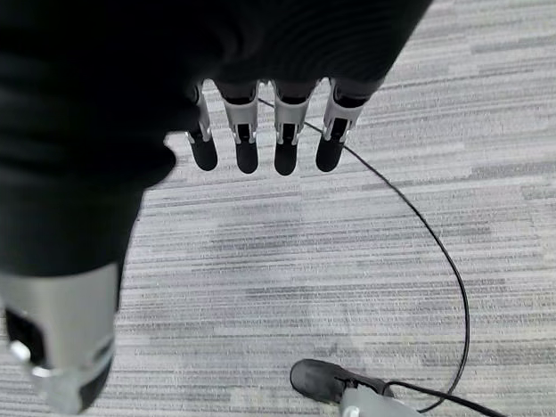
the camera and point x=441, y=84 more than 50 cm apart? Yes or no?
yes
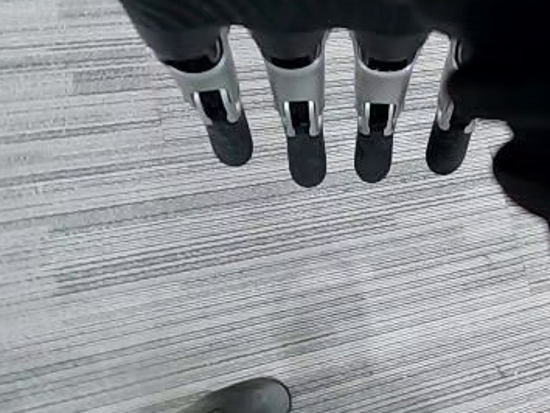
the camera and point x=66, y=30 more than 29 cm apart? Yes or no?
yes
